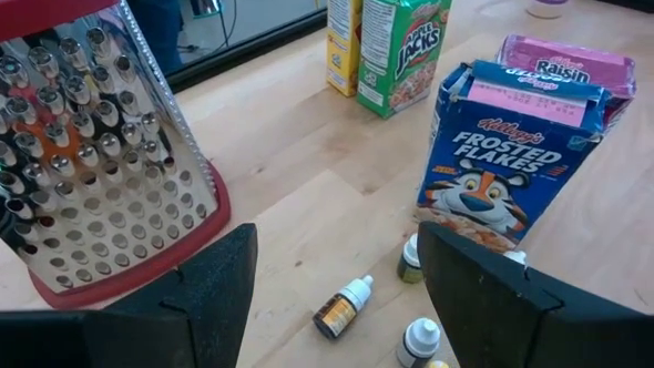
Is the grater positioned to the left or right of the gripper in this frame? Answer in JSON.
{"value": "left"}

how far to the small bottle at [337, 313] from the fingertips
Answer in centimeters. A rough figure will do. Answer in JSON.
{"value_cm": 13}

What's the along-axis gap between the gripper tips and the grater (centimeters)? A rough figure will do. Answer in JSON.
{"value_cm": 9}

